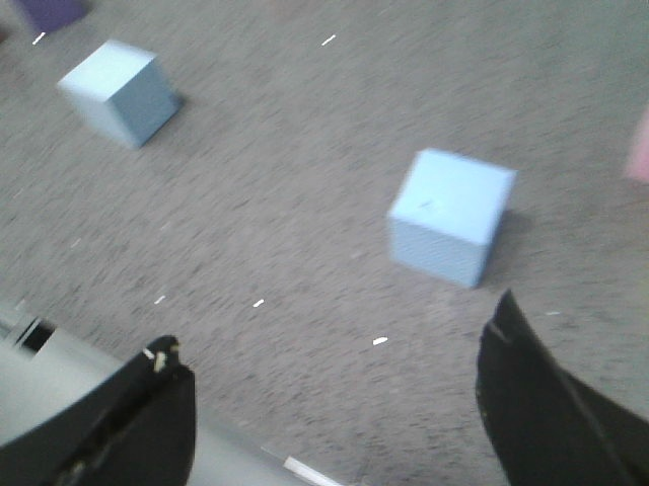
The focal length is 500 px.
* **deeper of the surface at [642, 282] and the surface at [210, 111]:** surface at [210, 111]
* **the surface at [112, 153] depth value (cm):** 45.2
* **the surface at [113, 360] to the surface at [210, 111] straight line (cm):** 23.8
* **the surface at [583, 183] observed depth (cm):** 37.8
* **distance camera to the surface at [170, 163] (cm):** 43.7
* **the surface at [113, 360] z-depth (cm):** 34.3
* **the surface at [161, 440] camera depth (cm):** 9.8
